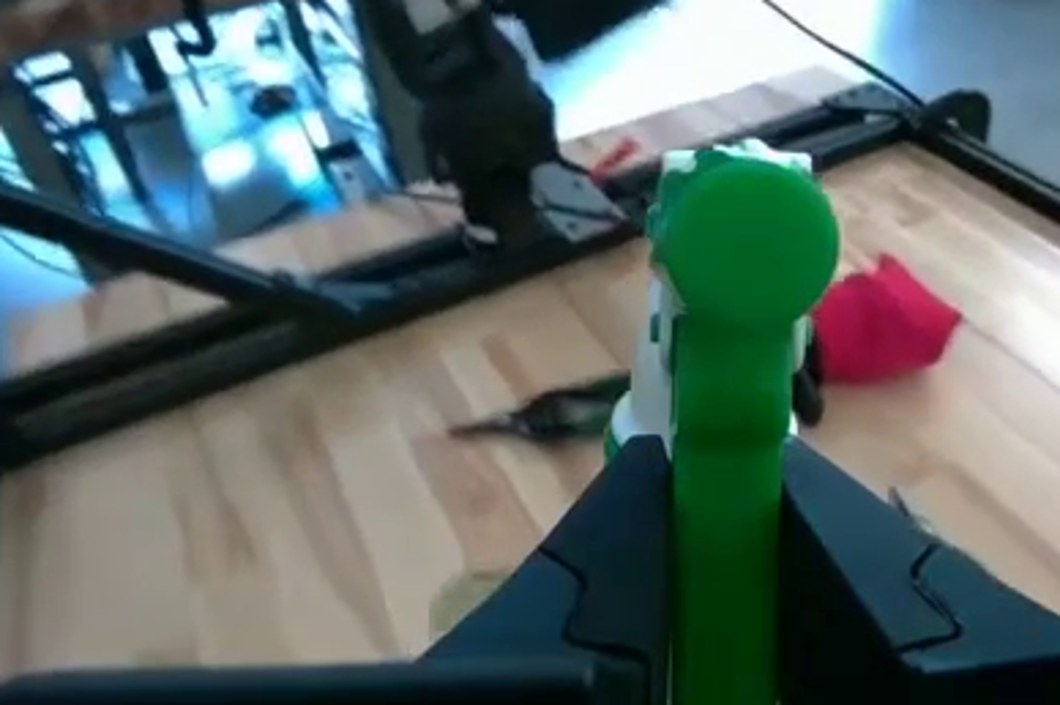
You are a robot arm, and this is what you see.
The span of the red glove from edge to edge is 8.1 cm.
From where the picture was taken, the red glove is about 53.0 cm away.
